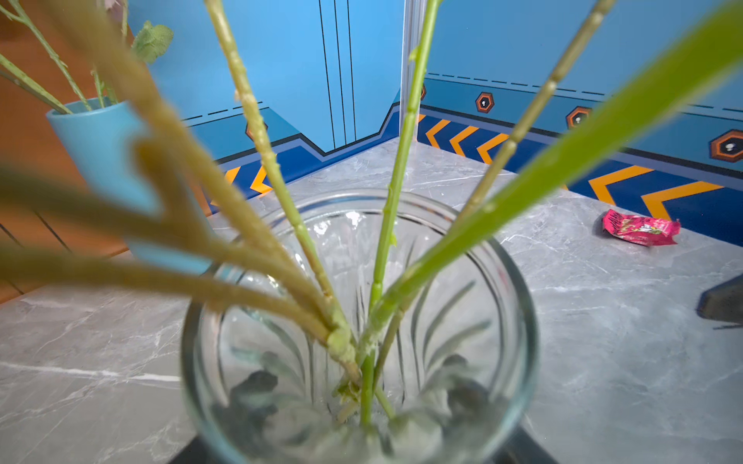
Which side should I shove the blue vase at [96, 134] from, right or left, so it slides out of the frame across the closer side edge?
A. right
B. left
A.
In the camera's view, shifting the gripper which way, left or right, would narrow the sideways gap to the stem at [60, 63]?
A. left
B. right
A.
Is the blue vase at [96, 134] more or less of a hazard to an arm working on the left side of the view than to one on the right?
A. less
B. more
B.
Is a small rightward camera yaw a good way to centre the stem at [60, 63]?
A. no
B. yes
A.
